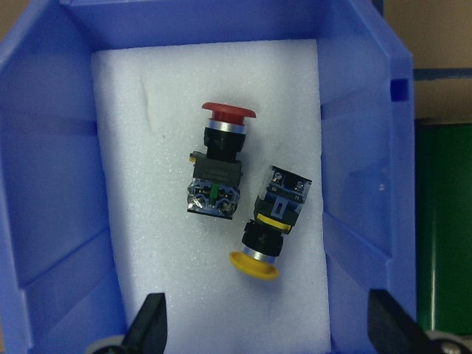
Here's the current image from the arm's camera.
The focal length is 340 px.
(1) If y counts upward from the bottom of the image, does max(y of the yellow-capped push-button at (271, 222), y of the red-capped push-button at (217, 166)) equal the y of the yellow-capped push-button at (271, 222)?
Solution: No
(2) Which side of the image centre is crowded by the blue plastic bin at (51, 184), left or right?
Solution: Left
